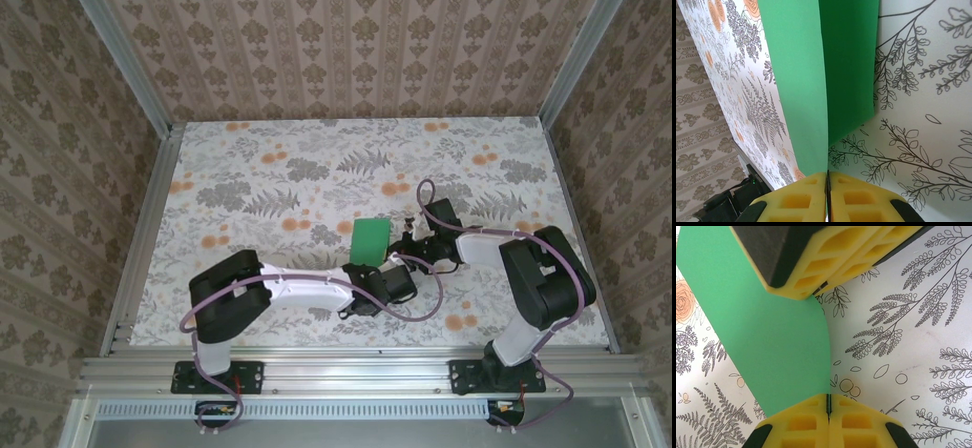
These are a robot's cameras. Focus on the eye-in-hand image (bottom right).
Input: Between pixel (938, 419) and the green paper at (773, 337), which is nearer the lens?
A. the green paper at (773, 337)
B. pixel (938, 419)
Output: B. pixel (938, 419)
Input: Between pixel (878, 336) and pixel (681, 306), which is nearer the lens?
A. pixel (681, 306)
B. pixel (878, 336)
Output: B. pixel (878, 336)
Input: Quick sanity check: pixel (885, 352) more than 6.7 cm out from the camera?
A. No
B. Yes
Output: B. Yes
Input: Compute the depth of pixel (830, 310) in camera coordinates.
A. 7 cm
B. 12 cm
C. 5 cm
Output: B. 12 cm
